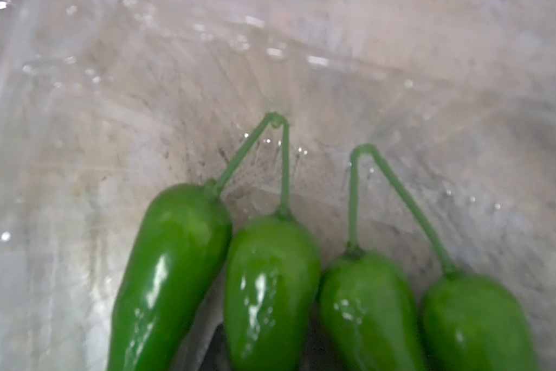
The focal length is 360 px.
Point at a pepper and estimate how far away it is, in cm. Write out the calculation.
Position in the image: (181, 244)
Edges: (124, 273), (201, 301)
Size in the image = sqrt((201 - 124)^2 + (301 - 273)^2) = 82 px
Physical size: about 1.9 cm
Depth = focal length * physical size / size in the image = 360 * 1.9 / 82 = 8.3 cm
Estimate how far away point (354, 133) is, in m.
0.100
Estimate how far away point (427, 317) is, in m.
0.084
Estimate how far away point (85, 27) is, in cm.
11.7
